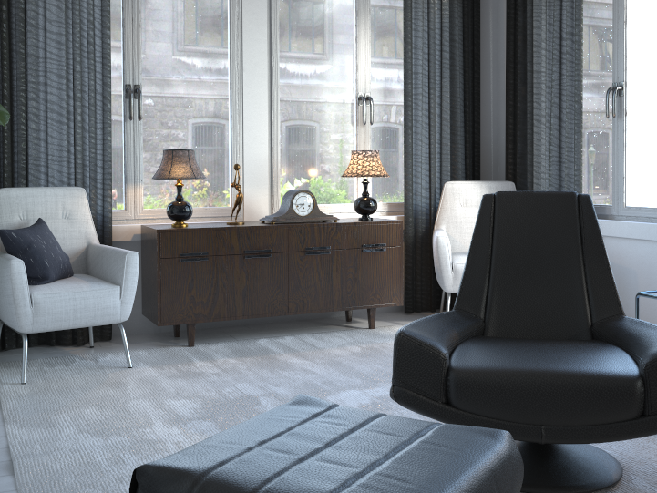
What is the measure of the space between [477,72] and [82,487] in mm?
3741

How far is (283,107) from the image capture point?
4746 mm

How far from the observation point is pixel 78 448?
2631 millimetres

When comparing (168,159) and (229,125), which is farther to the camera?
(229,125)

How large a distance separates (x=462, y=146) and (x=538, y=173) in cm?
50

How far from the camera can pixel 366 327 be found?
4.65 metres

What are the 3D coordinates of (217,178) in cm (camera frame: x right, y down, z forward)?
(-64, -39, 461)

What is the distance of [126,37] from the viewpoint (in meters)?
4.30

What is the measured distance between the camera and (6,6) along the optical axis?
3922mm

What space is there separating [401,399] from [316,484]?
0.93 metres

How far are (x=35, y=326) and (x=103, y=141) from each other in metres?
1.15

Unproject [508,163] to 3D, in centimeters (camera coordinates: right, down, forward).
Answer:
(113, -52, 509)

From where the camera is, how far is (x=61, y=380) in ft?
11.5

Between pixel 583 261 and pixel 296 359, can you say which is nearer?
pixel 583 261

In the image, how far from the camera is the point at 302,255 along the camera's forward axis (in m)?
4.32

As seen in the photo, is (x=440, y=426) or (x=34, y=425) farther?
(x=34, y=425)

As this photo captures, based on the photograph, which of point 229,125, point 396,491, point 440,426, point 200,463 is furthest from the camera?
point 229,125

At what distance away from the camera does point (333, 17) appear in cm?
483

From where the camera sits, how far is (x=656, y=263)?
13.9 ft

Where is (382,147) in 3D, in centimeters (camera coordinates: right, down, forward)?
(34, -62, 505)

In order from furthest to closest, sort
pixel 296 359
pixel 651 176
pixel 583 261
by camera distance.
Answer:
pixel 651 176 > pixel 296 359 > pixel 583 261

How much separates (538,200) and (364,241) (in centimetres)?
174

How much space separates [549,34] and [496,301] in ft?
8.27
